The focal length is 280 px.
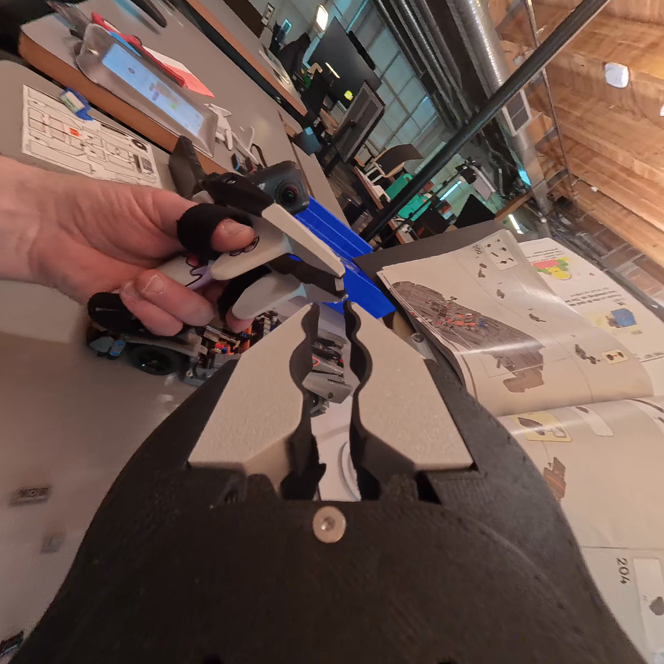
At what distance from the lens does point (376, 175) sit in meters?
3.012

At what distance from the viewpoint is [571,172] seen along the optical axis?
489.8 centimetres

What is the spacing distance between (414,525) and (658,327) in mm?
466

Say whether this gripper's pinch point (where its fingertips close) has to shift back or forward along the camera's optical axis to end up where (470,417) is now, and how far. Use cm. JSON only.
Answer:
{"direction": "back", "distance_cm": 7.8}

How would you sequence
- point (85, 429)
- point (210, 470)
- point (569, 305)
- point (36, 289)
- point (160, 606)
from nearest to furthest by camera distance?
point (160, 606), point (210, 470), point (85, 429), point (36, 289), point (569, 305)

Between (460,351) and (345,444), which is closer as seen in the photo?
(460,351)

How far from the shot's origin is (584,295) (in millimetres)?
362

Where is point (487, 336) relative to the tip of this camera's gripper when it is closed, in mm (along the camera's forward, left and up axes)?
(137, -161, -19)

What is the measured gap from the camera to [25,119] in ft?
1.125

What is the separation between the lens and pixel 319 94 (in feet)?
12.406

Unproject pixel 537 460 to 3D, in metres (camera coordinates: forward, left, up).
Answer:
(0.207, -0.152, -0.095)

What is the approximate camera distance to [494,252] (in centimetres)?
39.6

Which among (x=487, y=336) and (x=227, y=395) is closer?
(x=227, y=395)

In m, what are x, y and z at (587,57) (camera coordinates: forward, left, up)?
(3.206, -2.935, 3.162)

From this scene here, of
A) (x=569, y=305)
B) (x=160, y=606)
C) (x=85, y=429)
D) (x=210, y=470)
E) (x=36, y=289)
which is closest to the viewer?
(x=160, y=606)

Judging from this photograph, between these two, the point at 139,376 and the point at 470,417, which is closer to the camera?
the point at 470,417

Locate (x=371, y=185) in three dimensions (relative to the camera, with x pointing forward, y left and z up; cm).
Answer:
(288.1, -40.9, 151.8)

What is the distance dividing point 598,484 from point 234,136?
0.864 meters

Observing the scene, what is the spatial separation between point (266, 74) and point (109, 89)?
1.297 m

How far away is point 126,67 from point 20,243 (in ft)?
1.702

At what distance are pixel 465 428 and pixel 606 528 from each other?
0.750ft

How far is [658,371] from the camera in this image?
0.980 feet

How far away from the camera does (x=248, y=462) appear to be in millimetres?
63

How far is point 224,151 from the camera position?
61.5 cm

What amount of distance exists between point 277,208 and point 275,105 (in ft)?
5.319

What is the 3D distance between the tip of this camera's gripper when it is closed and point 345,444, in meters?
0.289

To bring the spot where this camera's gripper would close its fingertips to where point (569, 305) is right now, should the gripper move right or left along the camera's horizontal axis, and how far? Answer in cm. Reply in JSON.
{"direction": "right", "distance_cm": 30.2}
